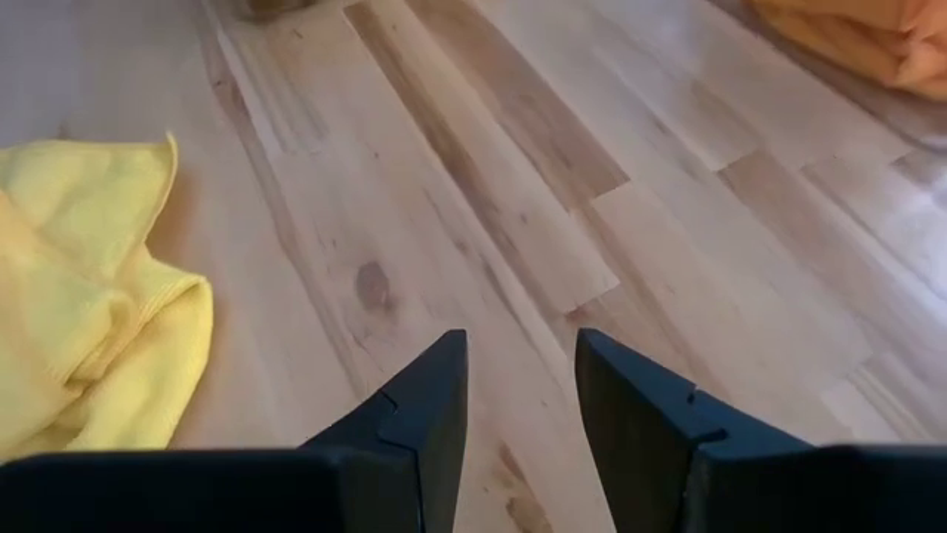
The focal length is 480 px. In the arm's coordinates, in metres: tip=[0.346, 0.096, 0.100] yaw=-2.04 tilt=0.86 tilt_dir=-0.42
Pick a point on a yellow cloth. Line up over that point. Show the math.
Yellow cloth: at (107, 316)
Spot straight below the gripper: (522, 436)
Gap right in the image: about -0.174 m
Gap up in the image: about 0.043 m
Image right, in the arm's axes = (cos(yaw), sin(yaw)) = (cos(-2.04), sin(-2.04)) = (-0.452, -0.892)
Image up, in the arm's axes = (-sin(yaw), cos(yaw)) = (0.892, -0.452)
Move = gap right * image right + gap up * image up = -0.174 * (-0.452, -0.892) + 0.043 * (0.892, -0.452) = (0.117, 0.136) m
Goal = tip + move = (0.346, 0.096) + (0.117, 0.136) = (0.463, 0.232) m
Length of the move = sqrt(0.117^2 + 0.136^2) = 0.179 m
Already lined up (within 0.02 m)? 0.179 >= 0.02, so no
